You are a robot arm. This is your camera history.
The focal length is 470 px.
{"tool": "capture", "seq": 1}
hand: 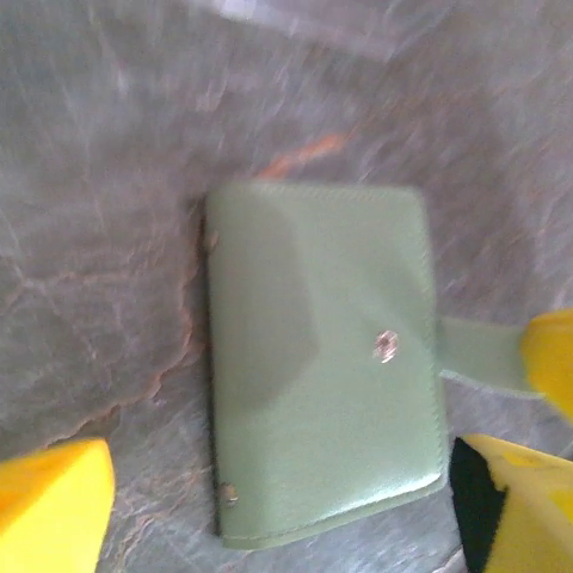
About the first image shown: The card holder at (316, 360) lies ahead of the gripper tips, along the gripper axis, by 48 millimetres.
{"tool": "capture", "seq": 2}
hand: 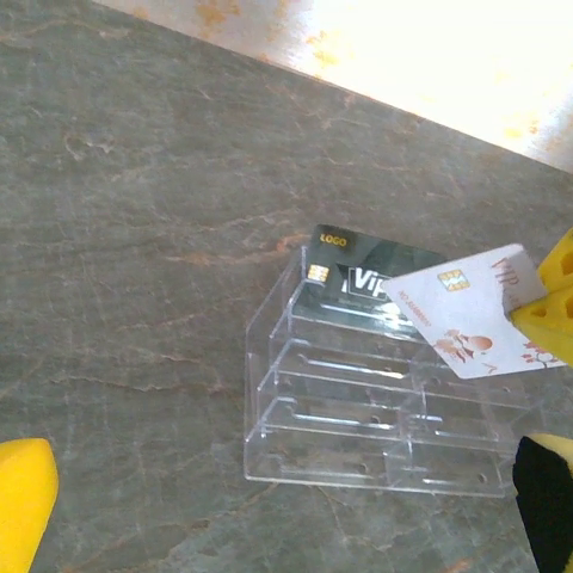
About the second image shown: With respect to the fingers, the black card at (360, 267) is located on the right.
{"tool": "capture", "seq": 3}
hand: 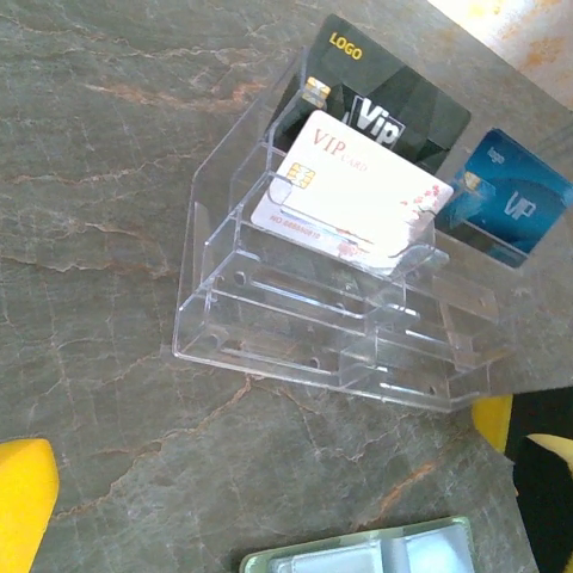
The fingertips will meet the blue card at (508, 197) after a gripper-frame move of 122 millimetres to the right, 6 millimetres up and 180 millimetres forward.
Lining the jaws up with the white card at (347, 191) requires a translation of 27 millimetres to the right and 22 millimetres up.
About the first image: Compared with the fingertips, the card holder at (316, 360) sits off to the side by 10 millimetres to the right.
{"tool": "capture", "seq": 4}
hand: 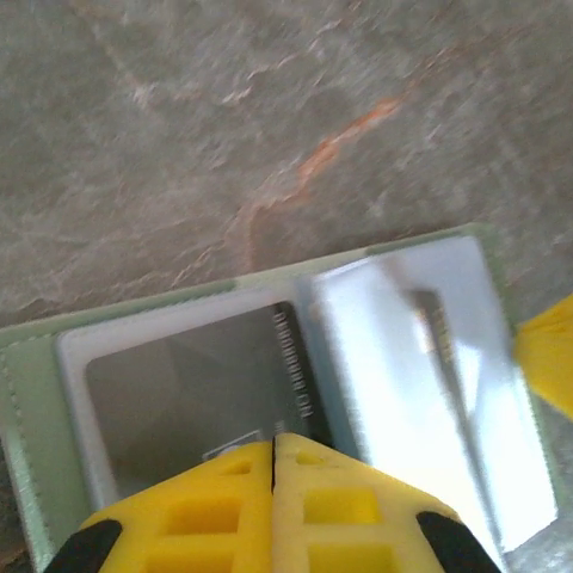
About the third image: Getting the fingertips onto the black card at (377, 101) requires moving 38 millimetres to the right, 57 millimetres up and 136 millimetres forward.
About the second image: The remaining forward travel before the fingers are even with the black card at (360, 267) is 180 millimetres.
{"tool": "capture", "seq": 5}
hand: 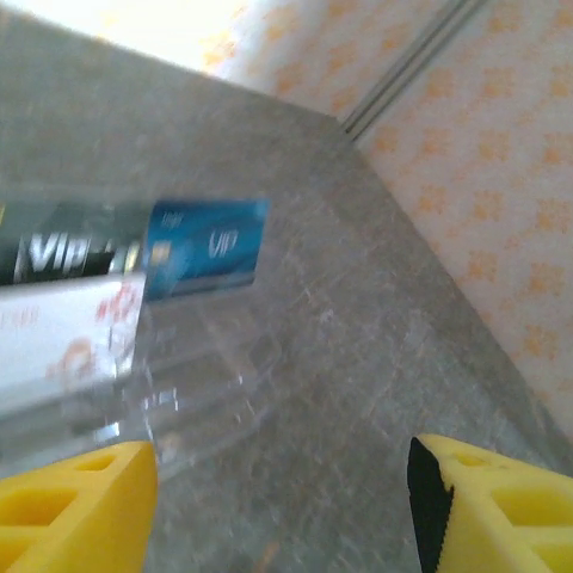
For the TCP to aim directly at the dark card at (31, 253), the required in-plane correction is 100 millimetres to the left and 3 millimetres up.
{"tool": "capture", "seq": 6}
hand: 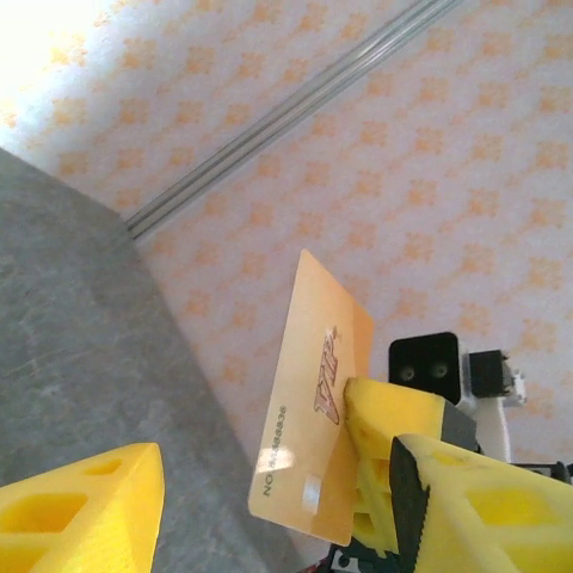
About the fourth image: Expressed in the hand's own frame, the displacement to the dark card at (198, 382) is 20 millimetres to the left, 4 millimetres up and 20 millimetres forward.
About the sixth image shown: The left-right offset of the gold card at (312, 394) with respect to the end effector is 9 millimetres to the right.
